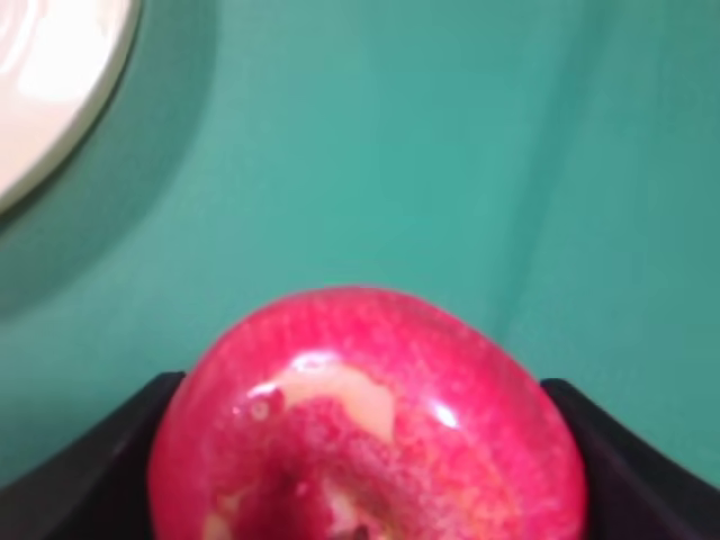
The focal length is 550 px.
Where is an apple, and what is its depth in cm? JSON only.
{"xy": [367, 423], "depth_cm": 7.9}
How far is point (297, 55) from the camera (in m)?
0.171
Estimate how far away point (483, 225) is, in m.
0.161
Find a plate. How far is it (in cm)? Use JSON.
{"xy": [46, 84], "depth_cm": 16.3}
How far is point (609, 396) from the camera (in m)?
0.153
